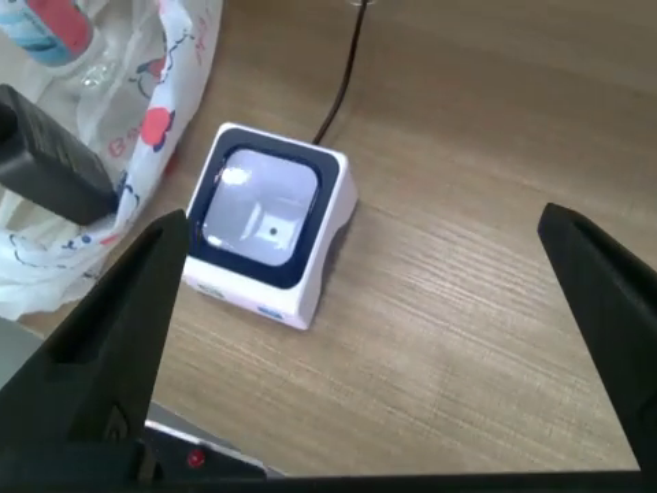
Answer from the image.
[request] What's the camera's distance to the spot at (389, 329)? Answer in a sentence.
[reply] The spot at (389, 329) sits 314 mm from the camera.
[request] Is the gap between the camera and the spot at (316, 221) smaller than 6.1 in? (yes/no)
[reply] No
